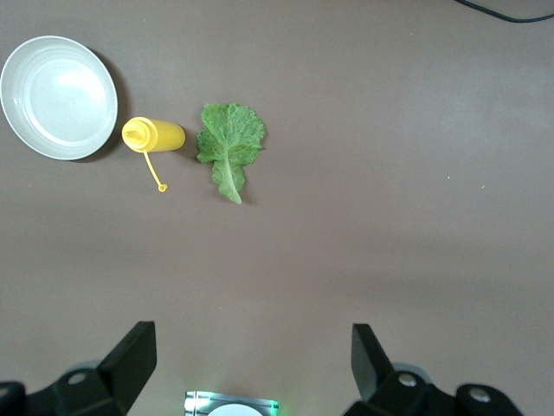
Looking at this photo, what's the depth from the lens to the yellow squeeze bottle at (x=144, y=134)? About 445 millimetres.
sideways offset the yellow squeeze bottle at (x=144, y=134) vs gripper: Left 165 millimetres.
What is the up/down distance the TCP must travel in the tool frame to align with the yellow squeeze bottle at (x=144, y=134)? Up 126 millimetres.
